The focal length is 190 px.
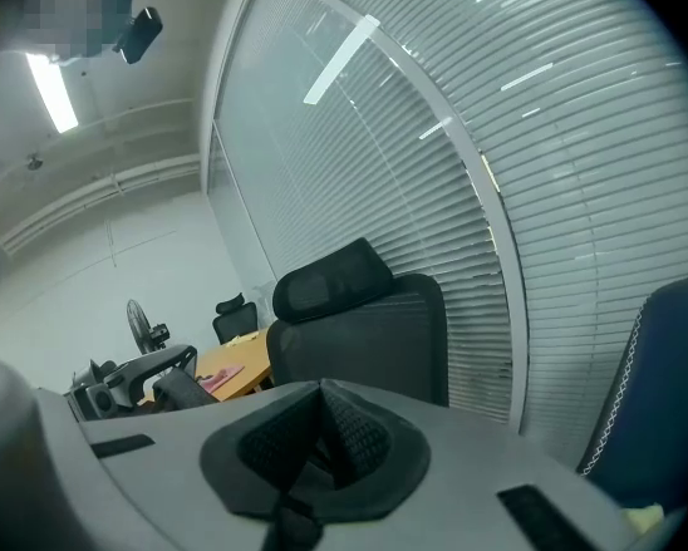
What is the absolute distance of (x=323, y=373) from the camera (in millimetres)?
470

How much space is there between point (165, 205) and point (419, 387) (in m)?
2.96

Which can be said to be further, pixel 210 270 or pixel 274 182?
pixel 210 270

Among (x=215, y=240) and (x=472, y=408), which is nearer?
(x=472, y=408)

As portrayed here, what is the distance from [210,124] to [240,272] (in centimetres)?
140.2

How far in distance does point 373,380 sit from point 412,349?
0.12 metres

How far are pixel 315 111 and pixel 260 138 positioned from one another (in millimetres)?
409

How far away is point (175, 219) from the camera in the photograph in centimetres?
175.7

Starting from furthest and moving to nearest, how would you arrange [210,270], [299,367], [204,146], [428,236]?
[210,270] → [204,146] → [299,367] → [428,236]

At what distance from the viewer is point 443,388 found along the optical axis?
0.34 m

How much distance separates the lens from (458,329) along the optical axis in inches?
17.45

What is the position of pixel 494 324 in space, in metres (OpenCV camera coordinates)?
(0.348, 0.107, 0.374)

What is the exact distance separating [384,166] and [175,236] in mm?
2471

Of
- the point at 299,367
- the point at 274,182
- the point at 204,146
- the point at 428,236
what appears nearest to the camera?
the point at 428,236

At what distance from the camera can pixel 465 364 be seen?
45.3cm

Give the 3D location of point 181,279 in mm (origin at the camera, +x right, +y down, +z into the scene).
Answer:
(-1841, 22, 1715)

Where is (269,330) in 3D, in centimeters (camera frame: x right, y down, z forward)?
(-25.0, 18.6, 59.0)

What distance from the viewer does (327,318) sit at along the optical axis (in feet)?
1.71

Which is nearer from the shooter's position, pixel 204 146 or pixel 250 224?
pixel 250 224

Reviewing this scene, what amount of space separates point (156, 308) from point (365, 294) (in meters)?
2.42

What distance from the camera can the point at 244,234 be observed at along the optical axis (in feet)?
4.25

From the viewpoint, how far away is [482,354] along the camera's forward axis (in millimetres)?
409

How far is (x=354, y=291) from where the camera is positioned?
48.7 centimetres
